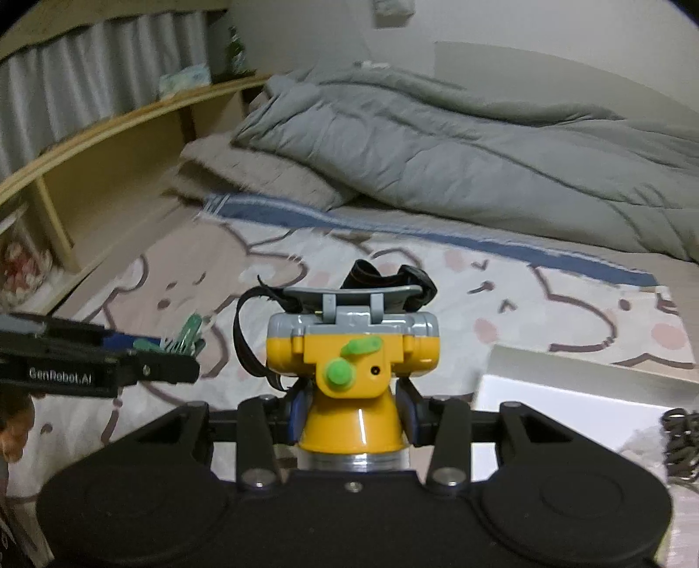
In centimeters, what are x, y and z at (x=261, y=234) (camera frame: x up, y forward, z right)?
(13.4, 59.9, -18.3)

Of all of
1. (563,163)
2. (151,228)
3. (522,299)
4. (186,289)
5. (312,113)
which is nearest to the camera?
(522,299)

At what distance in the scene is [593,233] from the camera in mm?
523

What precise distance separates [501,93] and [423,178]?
59.2cm

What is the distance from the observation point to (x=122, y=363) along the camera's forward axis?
0.417ft

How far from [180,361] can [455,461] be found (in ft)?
0.518

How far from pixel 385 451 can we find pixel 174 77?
1.156 meters

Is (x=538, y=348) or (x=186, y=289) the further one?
(x=186, y=289)

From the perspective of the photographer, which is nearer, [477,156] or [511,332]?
[511,332]

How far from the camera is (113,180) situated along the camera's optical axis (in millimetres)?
749

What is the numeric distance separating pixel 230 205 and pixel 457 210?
0.488 meters

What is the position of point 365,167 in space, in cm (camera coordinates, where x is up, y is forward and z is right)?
(28.5, 63.7, 1.7)

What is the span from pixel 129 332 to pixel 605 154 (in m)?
1.008

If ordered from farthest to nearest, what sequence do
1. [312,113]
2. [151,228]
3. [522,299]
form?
[151,228]
[312,113]
[522,299]

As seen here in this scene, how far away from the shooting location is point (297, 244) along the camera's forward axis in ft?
1.850

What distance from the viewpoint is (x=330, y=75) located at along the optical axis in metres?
0.771

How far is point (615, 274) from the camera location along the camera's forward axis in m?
0.435

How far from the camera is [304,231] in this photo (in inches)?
23.14

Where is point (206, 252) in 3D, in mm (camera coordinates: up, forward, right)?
(98, 569, -286)

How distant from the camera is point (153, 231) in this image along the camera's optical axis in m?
0.681

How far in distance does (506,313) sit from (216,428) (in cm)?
40.1

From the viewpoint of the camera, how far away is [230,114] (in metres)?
0.905
